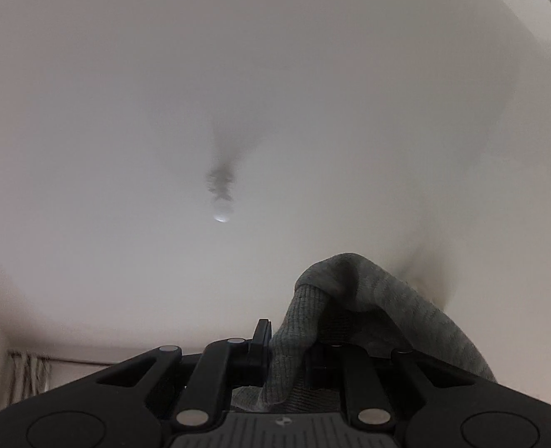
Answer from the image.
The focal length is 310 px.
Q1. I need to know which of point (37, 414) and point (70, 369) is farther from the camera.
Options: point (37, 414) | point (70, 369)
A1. point (70, 369)

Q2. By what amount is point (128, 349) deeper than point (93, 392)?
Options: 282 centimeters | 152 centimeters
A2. 152 centimeters

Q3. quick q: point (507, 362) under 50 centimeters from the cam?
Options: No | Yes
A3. No

